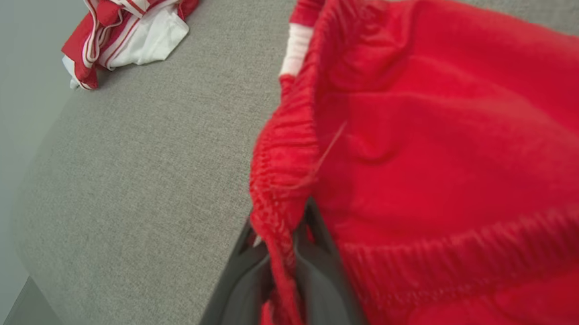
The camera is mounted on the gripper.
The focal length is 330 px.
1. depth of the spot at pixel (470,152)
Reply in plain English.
Seen from the camera, the spot at pixel (470,152) lies at a depth of 0.129 m.
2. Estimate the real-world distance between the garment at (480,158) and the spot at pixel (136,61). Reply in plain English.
In the real scene, the garment at (480,158) and the spot at pixel (136,61) are separated by 0.310 m, point to point.
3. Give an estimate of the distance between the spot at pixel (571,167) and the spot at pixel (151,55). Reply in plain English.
Going straight from the spot at pixel (571,167) to the spot at pixel (151,55) covers 0.310 m.
